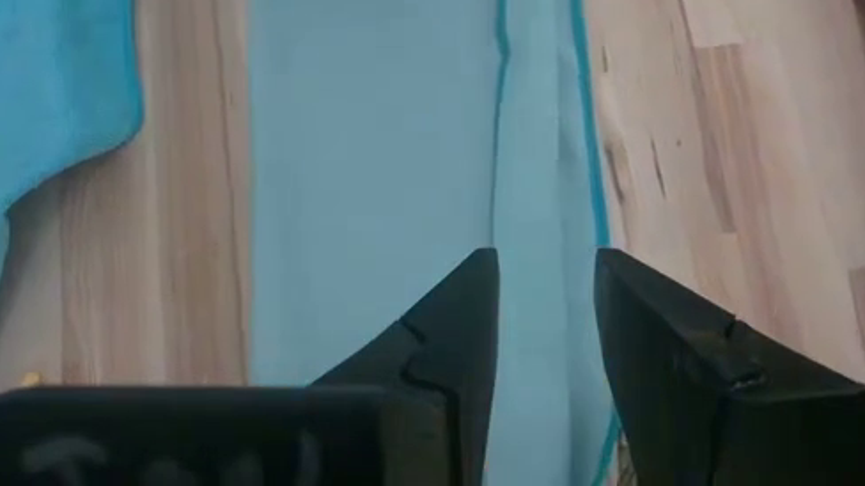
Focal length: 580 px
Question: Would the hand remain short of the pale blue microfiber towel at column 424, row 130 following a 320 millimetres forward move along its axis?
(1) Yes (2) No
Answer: 2

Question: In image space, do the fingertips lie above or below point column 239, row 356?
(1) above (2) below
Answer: 1

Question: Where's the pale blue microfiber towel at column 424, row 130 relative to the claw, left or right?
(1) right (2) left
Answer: 2

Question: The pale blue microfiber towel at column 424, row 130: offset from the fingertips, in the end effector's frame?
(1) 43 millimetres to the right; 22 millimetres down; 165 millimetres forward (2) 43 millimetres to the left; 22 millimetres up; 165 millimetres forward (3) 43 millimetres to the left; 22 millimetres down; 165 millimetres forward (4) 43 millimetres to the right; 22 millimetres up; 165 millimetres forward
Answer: 3

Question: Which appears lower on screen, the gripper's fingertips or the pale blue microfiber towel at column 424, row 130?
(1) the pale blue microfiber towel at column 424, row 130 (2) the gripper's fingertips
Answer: 2

